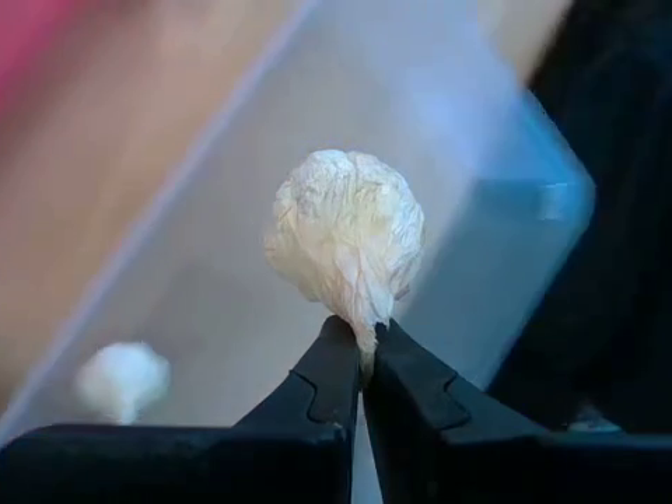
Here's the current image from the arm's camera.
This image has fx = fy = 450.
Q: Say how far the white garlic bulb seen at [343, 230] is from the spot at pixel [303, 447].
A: My estimate is 0.072 metres.
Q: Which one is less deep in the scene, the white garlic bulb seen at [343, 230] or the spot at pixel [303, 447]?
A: The spot at pixel [303, 447] is closest.
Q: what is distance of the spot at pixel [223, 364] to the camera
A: Roughly 0.247 metres.
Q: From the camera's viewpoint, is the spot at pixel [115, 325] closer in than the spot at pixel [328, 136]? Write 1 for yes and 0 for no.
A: 1
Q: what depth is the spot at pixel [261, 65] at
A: Around 0.224 metres.
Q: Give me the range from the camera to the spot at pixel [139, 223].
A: It's 0.210 metres away.
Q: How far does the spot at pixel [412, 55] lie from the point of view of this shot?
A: 0.269 metres.
